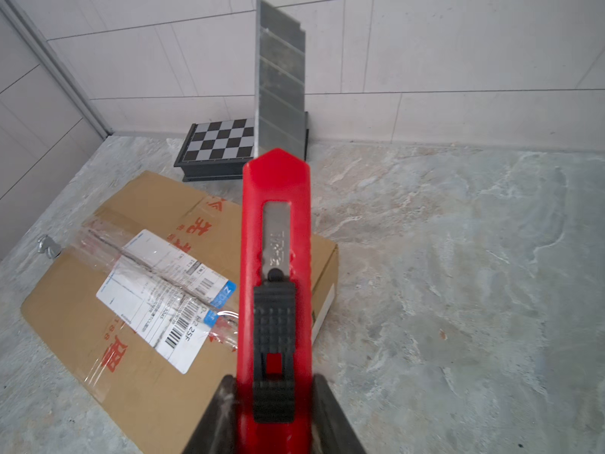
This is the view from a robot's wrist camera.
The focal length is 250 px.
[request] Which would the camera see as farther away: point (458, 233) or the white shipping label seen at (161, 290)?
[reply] point (458, 233)
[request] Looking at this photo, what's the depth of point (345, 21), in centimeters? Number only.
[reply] 39.9
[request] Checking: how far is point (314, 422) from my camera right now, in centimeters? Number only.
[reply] 6.3
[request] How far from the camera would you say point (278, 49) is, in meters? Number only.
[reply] 0.102
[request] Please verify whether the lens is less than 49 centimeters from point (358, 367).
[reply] yes
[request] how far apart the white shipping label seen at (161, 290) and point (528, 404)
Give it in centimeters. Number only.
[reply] 36.6
